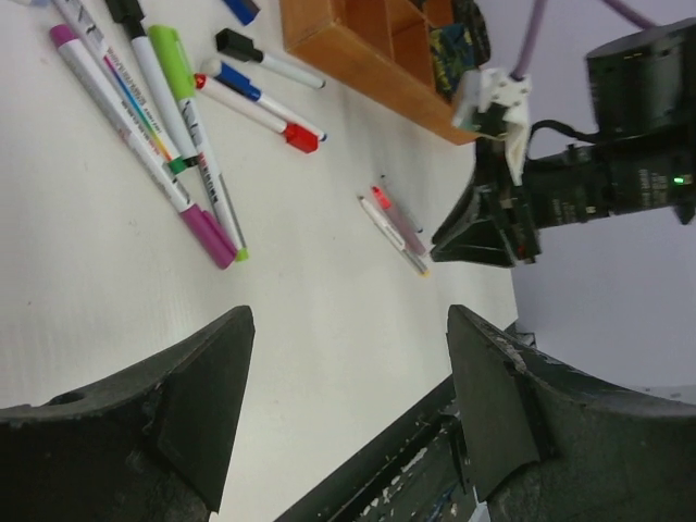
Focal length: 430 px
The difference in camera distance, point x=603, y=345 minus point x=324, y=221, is 38.3 centimeters.
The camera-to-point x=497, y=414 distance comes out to 9.5 centimeters.
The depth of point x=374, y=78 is 38.5 centimeters.
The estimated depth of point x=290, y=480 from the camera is 27.6 centimeters.
